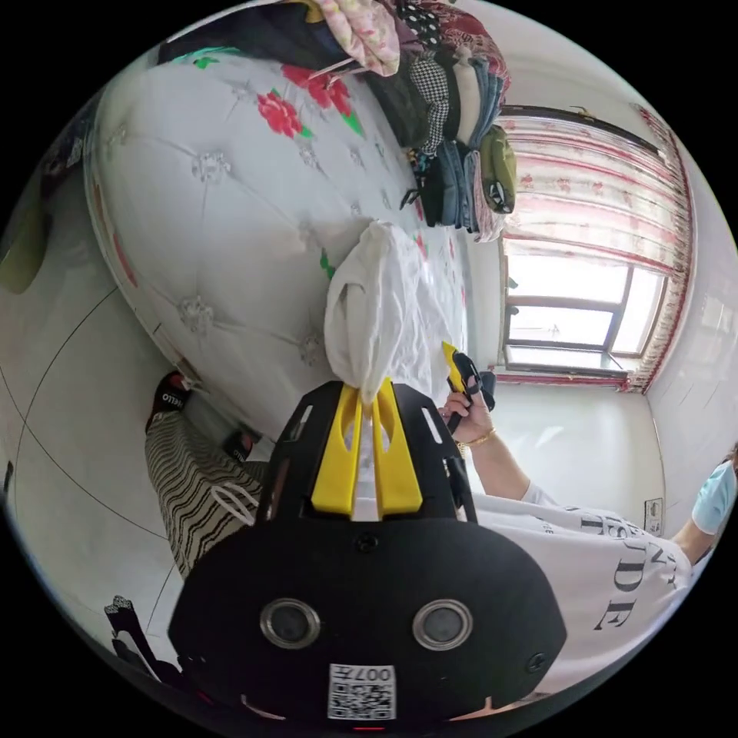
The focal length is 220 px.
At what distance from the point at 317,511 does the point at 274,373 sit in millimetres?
152

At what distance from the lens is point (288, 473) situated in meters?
0.07

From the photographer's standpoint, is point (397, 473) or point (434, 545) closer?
point (434, 545)

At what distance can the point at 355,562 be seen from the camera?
4.1cm

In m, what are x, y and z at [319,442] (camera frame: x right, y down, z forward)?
(-0.021, 0.026, 0.080)

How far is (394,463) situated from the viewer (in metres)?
0.07

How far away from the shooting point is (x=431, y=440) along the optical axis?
8.3 cm

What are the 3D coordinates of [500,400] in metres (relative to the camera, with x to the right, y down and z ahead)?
(1.521, 0.284, 2.339)

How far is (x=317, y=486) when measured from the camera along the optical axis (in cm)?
6.6

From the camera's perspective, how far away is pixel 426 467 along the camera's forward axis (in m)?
0.07

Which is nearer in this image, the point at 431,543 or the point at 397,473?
the point at 431,543

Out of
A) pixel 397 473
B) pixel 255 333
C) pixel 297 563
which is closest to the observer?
pixel 297 563

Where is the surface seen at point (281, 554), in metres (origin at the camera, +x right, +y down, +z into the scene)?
(-0.023, 0.045, 0.041)

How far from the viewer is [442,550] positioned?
0.04 m

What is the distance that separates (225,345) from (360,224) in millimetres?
263

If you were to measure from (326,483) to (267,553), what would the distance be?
3.0 cm

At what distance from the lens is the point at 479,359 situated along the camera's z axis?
258.3cm

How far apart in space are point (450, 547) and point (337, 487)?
4.0cm

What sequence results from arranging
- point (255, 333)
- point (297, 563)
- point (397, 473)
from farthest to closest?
point (255, 333) > point (397, 473) > point (297, 563)

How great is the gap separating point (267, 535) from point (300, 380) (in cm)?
17.5

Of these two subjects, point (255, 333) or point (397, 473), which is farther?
point (255, 333)

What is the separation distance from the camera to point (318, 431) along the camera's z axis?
8.5cm

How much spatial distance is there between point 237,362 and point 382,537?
170mm
